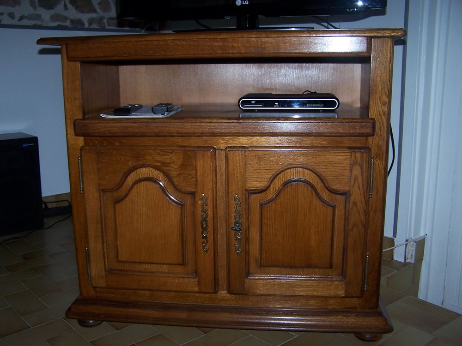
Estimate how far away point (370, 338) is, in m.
1.530
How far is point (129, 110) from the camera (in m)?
1.502
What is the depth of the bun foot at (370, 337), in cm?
155.1
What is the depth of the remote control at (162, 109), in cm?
151.9
